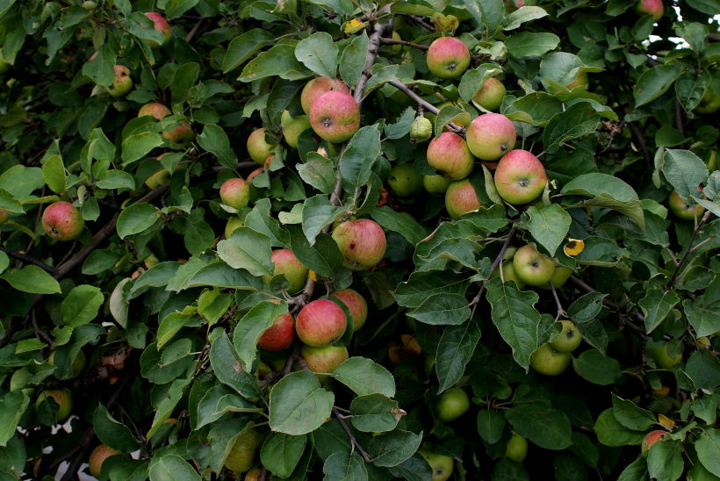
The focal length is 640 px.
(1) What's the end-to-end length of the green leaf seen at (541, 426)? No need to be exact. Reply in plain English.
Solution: Probably 9 centimeters.
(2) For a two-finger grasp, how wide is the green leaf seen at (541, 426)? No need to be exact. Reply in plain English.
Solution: 5 centimeters
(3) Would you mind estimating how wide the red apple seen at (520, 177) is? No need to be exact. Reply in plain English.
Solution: It measures about 6 centimeters.
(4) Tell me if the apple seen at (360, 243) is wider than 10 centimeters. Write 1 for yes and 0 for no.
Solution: 0
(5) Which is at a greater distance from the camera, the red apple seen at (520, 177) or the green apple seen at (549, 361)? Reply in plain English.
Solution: Looks like the green apple.
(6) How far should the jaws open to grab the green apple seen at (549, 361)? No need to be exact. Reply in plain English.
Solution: The green apple seen at (549, 361): about 5 centimeters.
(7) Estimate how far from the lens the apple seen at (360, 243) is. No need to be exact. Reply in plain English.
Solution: Its depth is about 68 centimeters.
